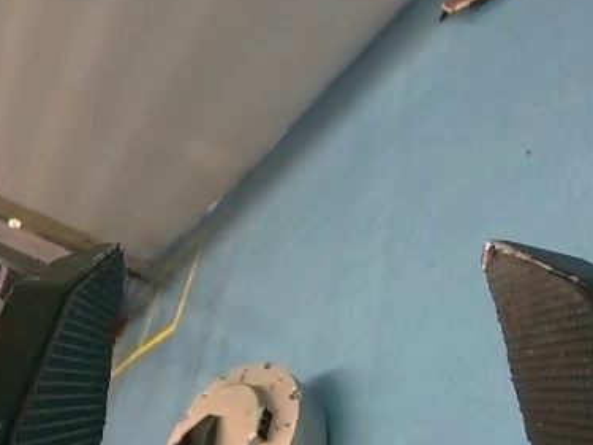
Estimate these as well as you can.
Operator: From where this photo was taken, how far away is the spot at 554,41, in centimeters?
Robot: 32.6 cm
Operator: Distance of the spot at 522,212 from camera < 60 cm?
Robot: Yep
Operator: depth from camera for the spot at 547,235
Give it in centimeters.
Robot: 26.8 cm
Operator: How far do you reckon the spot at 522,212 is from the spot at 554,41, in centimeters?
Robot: 10.1 cm
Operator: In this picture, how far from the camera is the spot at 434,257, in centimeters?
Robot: 33.3 cm
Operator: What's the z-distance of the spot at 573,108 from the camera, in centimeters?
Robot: 29.0 cm
